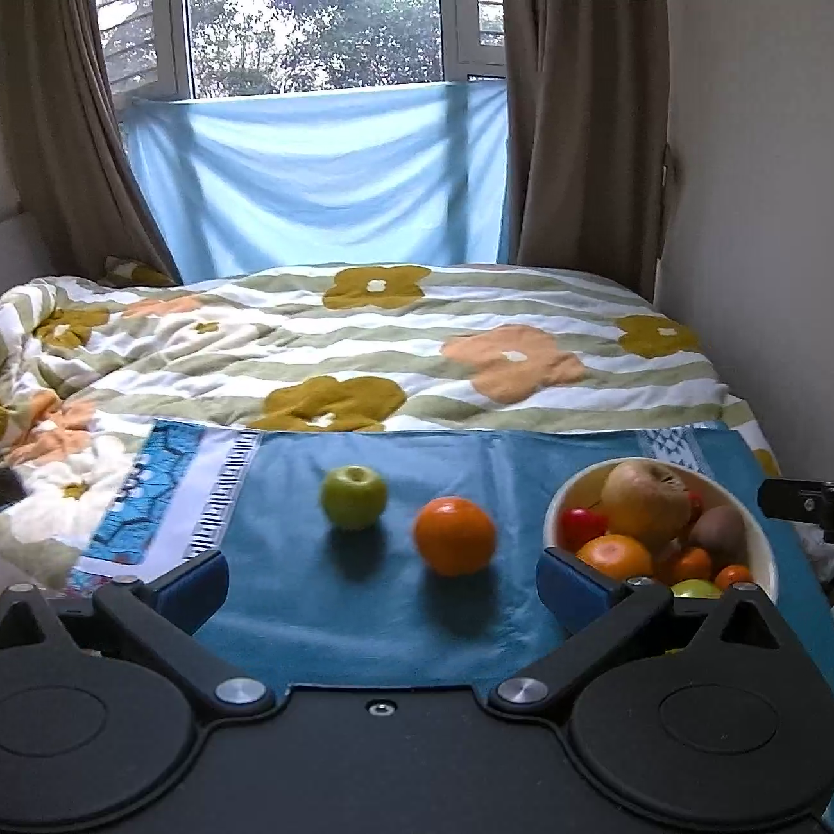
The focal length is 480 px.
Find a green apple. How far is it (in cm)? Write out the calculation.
Pixel: (352, 499)
Edges: (321, 497), (387, 497)
Apparent size = 387 - 321 = 66 px
Real size ≈ 5.0 cm
Distance from the camera = focal length * real size / apparent size = 480 * 5.0 / 66 = 36.4 cm
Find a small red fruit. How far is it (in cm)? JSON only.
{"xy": [577, 525], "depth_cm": 33.3}
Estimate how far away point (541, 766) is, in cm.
4.7
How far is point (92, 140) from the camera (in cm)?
114.5
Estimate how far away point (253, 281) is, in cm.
127.3
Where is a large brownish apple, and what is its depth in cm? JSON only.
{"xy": [645, 502], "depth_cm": 30.3}
